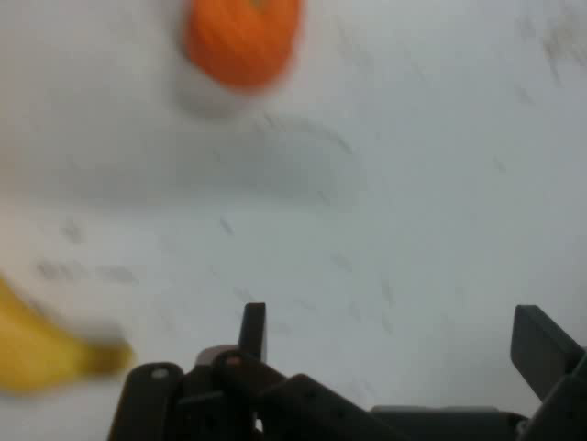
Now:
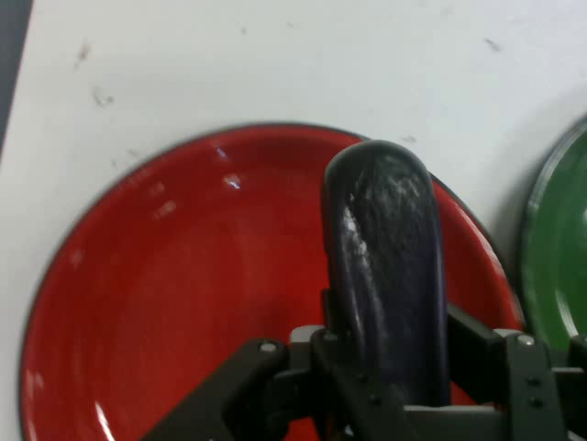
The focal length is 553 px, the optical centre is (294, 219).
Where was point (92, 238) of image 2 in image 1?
out of view
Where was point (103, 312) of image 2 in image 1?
out of view
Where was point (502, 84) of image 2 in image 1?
out of view
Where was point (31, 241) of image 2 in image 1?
out of view
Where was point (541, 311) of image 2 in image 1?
out of view
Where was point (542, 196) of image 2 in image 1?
out of view
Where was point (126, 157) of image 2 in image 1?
out of view
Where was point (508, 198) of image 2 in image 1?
out of view
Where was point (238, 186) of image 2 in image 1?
out of view
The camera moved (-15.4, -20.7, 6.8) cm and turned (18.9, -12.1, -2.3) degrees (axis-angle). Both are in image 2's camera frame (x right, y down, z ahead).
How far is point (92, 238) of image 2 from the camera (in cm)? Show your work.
Same point in image 1: out of view, so can't triangulate
Depth ≈ 28.7 cm
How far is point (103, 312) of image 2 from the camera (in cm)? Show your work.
Same point in image 1: out of view, so can't triangulate
Depth ≈ 29.9 cm
